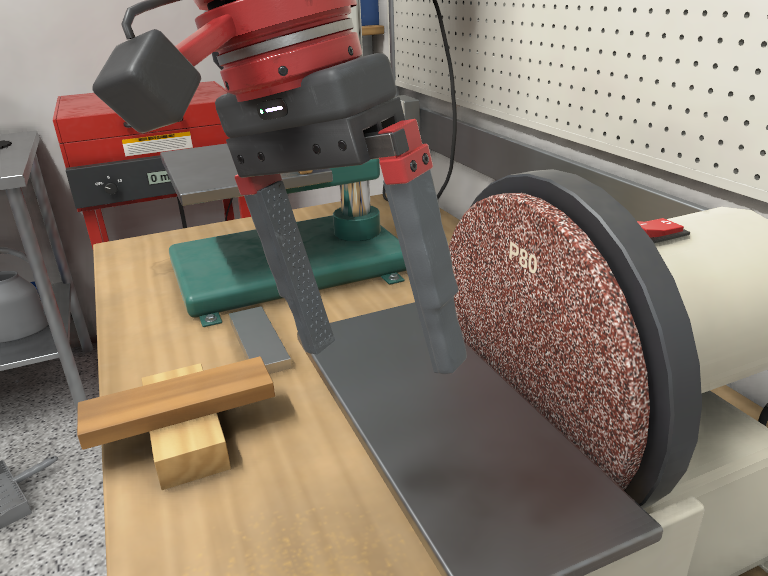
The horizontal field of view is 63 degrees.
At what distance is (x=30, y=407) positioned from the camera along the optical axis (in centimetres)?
226.3

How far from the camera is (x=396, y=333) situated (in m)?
0.570

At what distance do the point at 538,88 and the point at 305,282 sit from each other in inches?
28.35

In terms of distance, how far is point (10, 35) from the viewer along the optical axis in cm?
211.2

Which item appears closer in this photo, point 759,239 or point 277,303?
point 759,239

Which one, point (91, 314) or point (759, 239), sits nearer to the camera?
point (759, 239)

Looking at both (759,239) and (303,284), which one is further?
(759,239)

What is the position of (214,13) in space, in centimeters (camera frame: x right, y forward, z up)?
(-6.7, 24.8, 10.9)

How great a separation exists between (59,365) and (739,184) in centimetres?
252.9

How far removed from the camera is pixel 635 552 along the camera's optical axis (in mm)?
379

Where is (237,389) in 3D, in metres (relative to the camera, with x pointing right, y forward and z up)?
(-0.159, 0.679, -0.110)

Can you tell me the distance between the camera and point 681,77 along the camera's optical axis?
706mm

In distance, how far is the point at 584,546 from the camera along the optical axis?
35.3 cm

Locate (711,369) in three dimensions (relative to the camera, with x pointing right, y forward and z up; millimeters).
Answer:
(247, 471, -62)

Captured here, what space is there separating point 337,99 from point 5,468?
2.112 metres

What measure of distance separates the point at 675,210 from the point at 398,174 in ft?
1.982

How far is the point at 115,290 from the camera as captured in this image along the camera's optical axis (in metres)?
1.043

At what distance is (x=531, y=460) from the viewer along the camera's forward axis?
1.367 ft

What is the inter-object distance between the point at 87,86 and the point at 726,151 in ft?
7.303

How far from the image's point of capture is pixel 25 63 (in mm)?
2160

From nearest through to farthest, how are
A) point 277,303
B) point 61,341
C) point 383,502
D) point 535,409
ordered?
point 535,409 < point 383,502 < point 277,303 < point 61,341

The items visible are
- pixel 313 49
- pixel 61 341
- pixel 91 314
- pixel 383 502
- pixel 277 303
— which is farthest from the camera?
pixel 91 314

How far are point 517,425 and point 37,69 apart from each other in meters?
2.335
